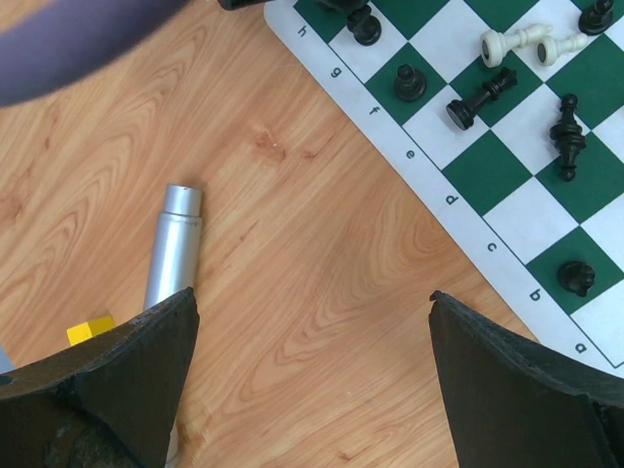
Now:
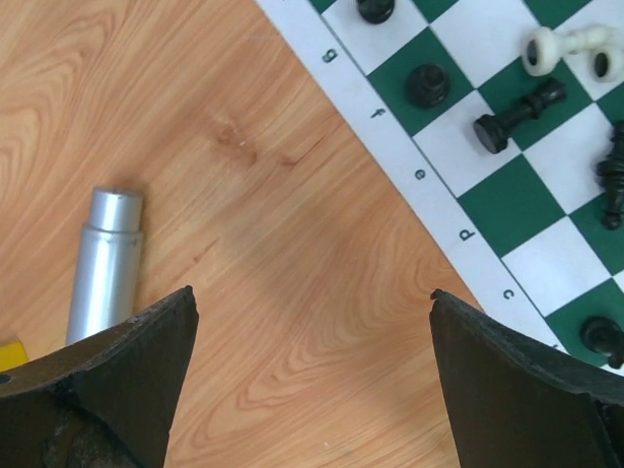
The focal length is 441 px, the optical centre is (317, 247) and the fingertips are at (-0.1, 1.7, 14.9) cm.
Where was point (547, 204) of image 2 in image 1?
[516, 168]
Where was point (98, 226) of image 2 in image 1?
[170, 211]
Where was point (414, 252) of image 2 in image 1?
[411, 218]
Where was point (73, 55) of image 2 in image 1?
[156, 94]
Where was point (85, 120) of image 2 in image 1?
[163, 139]
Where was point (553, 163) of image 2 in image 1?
[517, 135]
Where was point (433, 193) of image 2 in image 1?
[422, 168]
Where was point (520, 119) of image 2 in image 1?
[482, 101]
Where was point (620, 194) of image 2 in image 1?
[572, 151]
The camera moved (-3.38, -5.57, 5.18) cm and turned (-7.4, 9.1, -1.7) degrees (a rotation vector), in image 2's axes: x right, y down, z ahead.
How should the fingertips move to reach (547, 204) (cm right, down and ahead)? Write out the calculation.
In image 1: (516, 168)
Lens distortion: small
Without the rotation = (516, 168) rotated by (7.4, -9.1, 1.7) degrees = (444, 119)
Parallax in x = 444 − 547 = -103 px
Pixels from centre = 444 − 317 = 127 px
Depth = (focal length × move right − pixels from centre × move ahead) ÷ parallax = (441 × (-3.38) − 127 × 5.18) ÷ (-103) = (-1490.58 − 657.86) ÷ (-103) = -2148.44 ÷ (-103) = 20.9 cm
Right of the camera = (x − centre x) × depth ÷ focal length = (547 − 317) × 20.9 ÷ 441 = 10.9 cm
Down from the camera = (y − centre y) × depth ÷ focal length = (204 − 247) × 20.9 ÷ 441 = -2.0 cm
From the fingertips = (right, down, depth) − fingertips = (10.9, -2.0, 20.9) − (-0.1, 1.7, 14.9) = (11.0, -3.7, 6.0) cm
Between the fingers? no
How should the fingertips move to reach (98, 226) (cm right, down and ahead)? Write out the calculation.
In image 1: (170, 211)
Lens distortion: small
Without the rotation = (170, 211) rotated by (7.4, -9.1, 1.7) degrees = (85, 142)
Parallax in y = 142 − 226 = -84 px
Pixels from centre = 142 − 247 = -105 px
Depth = (focal length × move down − pixels from centre × move ahead) ÷ parallax = (441 × (-5.57) − (-105) × 5.18) ÷ (-84) = (-2456.37 − (-543.9)) ÷ (-84) = -1912.47 ÷ (-84) = 22.8 cm
Right of the camera = (x − centre x) × depth ÷ focal length = (98 − 317) × 22.8 ÷ 441 = -11.3 cm
Down from the camera = (y − centre y) × depth ÷ focal length = (226 − 247) × 22.8 ÷ 441 = -1.1 cm
From the fingertips = (right, down, depth) − fingertips = (-11.3, -1.1, 22.8) − (-0.1, 1.7, 14.9) = (-11.2, -2.8, 7.9) cm
Between the fingers? no
